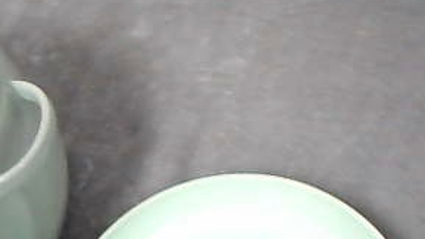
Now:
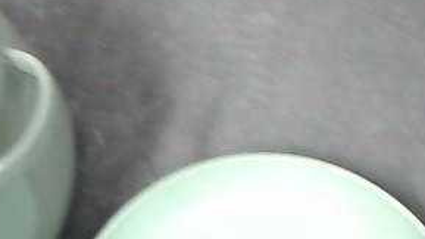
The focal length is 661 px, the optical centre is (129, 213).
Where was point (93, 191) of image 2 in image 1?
[83, 213]
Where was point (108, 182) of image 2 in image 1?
[98, 205]
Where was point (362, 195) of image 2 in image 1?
[324, 207]
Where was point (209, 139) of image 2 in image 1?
[189, 164]
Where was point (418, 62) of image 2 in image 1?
[371, 96]
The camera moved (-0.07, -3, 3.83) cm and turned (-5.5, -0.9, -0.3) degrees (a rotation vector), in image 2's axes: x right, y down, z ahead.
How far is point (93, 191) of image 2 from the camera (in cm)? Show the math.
In image 1: (83, 213)
Lens distortion: small
Corrected for the turn = (83, 213) rotated by (5.5, 0.9, 0.3) degrees = (93, 149)
Shift in y = 149 - 191 = -42 px
Pixels from centre = 149 - 213 = -64 px
Depth = (focal length * move down - pixels from centre * move ahead) / shift = (661 * (-3) - (-64) * 3.83) / (-42) = (-1983 - (-245.12)) / (-42) = -1737.88 / (-42) = 41.4 cm
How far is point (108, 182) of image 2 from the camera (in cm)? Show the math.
In image 1: (98, 205)
Lens distortion: small
Corrected for the turn = (98, 205) rotated by (5.5, 0.9, 0.3) degrees = (108, 141)
Shift in y = 141 - 182 = -41 px
Pixels from centre = 141 - 213 = -72 px
Depth = (focal length * move down - pixels from centre * move ahead) / shift = (661 * (-3) - (-72) * 3.83) / (-41) = (-1983 - (-275.76)) / (-41) = -1707.24 / (-41) = 41.6 cm
